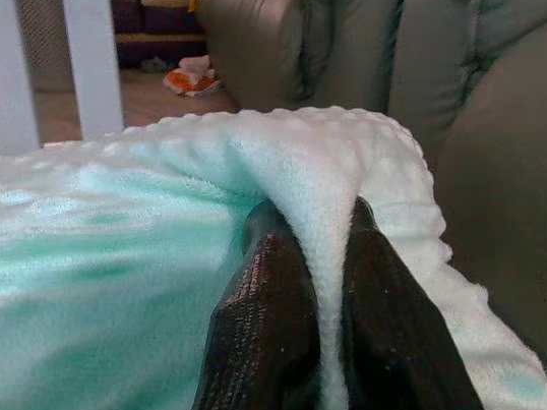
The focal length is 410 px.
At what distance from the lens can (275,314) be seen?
2.44 inches

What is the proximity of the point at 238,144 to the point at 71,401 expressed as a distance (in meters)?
0.065

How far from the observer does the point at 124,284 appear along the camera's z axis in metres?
0.101

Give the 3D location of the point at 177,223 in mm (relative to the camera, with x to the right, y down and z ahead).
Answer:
(-26, 5, 112)

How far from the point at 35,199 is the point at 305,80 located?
0.716 metres

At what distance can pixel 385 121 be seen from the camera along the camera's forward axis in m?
0.180

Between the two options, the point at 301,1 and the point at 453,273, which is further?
the point at 301,1

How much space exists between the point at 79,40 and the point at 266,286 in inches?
18.88

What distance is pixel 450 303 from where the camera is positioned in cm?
10.7

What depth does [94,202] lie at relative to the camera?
0.398ft

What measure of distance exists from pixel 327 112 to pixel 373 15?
17.95 inches

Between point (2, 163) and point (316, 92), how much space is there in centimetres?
66.3

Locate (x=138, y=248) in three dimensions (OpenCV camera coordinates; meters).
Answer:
(-0.035, 0.011, 0.108)

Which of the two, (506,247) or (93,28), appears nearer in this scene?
(506,247)

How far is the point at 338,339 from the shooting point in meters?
0.067

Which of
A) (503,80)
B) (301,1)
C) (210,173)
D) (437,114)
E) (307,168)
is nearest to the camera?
(307,168)

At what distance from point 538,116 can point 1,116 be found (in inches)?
20.02

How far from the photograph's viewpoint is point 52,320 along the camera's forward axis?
94 mm

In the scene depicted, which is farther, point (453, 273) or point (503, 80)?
point (503, 80)

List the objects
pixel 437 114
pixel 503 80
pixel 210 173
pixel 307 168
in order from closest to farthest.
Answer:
1. pixel 307 168
2. pixel 210 173
3. pixel 503 80
4. pixel 437 114

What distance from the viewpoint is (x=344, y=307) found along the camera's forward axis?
0.066 meters

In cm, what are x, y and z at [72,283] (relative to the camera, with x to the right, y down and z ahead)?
(-4.8, 1.9, 10.1)

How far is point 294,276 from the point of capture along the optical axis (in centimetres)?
6.7
